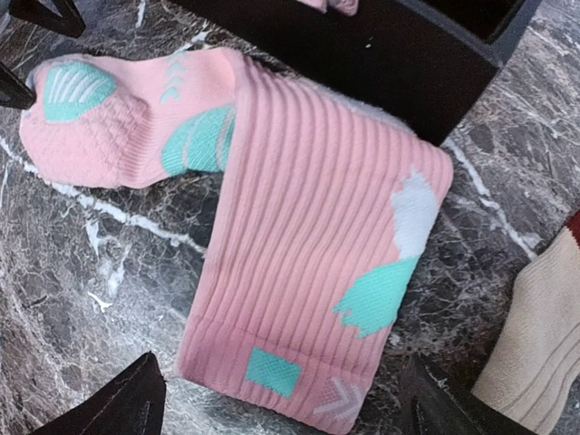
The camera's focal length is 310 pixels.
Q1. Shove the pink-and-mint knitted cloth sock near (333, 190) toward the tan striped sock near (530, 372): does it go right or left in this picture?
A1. right

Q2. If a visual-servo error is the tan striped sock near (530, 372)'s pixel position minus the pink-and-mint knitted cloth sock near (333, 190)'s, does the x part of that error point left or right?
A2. right

